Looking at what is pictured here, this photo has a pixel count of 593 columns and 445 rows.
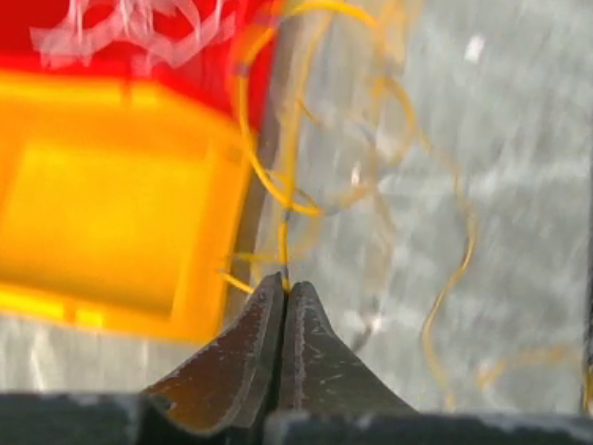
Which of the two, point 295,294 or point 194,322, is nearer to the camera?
point 295,294

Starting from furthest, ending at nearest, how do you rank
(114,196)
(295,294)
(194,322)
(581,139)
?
(114,196)
(581,139)
(194,322)
(295,294)

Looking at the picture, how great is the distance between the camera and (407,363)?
332mm

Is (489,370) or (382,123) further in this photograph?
(382,123)

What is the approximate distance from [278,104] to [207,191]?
0.087 meters

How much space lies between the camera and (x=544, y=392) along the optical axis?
0.316 meters

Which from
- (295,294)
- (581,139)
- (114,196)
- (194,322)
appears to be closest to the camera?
(295,294)

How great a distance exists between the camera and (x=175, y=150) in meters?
0.374

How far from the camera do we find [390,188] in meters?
0.360

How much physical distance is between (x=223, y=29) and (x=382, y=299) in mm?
194

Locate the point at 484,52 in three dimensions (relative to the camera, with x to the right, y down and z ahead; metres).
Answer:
(0.115, -0.103, 0.371)

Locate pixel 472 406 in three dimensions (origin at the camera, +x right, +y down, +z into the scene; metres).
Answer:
(0.092, 0.096, 0.320)

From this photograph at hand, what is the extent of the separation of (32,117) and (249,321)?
296 millimetres

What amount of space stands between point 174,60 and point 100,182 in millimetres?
89

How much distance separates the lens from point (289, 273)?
357 millimetres

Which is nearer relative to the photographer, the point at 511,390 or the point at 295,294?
the point at 295,294

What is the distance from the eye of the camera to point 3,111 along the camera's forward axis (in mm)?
359

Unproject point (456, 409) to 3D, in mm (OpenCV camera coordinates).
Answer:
(84, 98, 321)

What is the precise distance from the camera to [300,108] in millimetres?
383

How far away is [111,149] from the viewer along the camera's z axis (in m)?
0.392

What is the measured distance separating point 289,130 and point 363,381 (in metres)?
0.304

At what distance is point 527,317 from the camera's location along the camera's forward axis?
12.87 inches

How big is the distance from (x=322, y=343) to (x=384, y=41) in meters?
0.317
